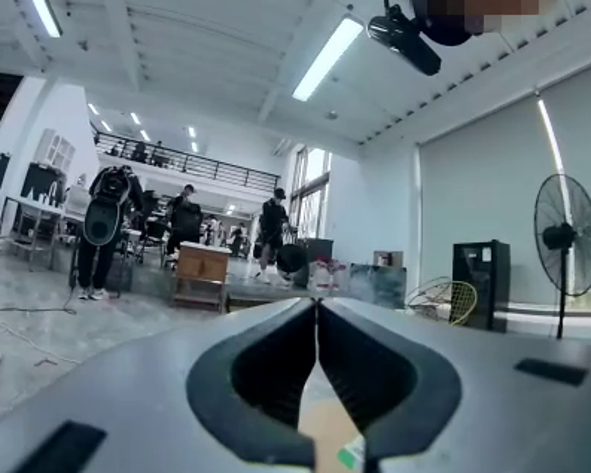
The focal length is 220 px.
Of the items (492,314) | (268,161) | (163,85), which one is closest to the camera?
(492,314)

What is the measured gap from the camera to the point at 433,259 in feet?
8.646

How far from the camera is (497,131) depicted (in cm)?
173.7

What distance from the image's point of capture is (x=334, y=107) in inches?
108.58

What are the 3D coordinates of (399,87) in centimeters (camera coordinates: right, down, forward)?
(125.5, -174.9, 210.0)

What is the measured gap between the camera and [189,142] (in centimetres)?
602.5

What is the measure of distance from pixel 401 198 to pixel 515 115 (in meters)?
1.804

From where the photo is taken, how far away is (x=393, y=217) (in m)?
3.055

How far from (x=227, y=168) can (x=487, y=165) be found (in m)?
6.237

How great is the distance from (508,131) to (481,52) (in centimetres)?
91.0

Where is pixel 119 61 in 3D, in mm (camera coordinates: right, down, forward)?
(-2471, -2180, 1998)

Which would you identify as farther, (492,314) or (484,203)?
(484,203)

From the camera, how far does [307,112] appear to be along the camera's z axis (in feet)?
9.698

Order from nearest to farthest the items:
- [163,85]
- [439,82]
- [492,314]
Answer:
[492,314] < [439,82] < [163,85]

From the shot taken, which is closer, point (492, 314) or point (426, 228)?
point (492, 314)

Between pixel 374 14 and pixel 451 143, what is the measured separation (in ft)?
6.289

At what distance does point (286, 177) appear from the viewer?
6665 mm

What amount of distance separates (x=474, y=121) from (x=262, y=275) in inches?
164.60

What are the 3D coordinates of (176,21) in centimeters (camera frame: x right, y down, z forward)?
(-129.5, -209.0, 146.9)

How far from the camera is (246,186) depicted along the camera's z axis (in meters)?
6.470

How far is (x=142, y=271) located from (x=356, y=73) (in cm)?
362.2

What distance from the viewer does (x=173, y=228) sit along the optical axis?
3.501 metres

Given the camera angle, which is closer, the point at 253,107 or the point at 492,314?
the point at 492,314
